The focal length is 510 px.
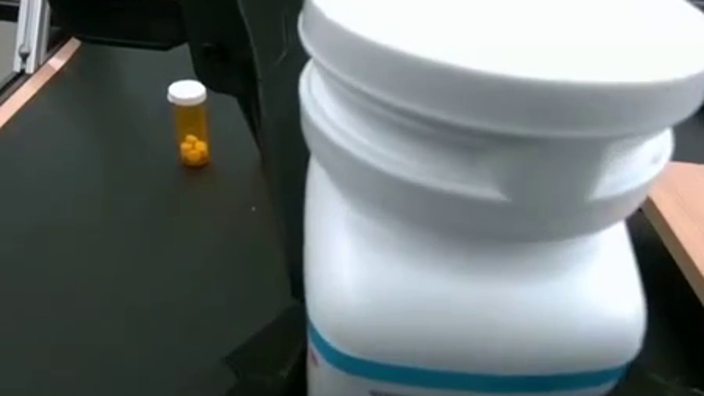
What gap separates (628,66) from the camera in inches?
1.61

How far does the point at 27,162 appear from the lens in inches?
15.26

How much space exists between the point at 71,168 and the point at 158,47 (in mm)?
286

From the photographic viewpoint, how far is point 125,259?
1.062 ft

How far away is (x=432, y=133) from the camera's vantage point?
44 mm

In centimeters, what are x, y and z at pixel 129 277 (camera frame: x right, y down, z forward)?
(-13.9, 5.0, 31.3)

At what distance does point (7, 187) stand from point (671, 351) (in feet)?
1.532

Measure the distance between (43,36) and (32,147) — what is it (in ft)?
0.577

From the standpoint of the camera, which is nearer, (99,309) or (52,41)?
(99,309)

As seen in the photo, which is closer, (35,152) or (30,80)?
(35,152)

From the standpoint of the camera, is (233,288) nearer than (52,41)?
Yes

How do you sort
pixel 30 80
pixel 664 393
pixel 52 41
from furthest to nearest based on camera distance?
pixel 52 41 → pixel 30 80 → pixel 664 393

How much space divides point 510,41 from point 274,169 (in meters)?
0.053

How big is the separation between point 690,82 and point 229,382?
60 millimetres

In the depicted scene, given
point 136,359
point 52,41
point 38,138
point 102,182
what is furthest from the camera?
point 52,41

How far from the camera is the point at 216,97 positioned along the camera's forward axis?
491mm

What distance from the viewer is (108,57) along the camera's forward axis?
53.1 cm

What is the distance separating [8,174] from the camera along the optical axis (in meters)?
0.374

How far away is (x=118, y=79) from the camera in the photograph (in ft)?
1.640

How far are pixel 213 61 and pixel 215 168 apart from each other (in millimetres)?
289

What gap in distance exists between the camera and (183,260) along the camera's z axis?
32.8 centimetres

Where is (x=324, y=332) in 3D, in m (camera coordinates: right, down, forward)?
(-0.003, 0.015, 0.055)

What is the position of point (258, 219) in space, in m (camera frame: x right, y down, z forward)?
(-0.067, 0.016, 0.366)
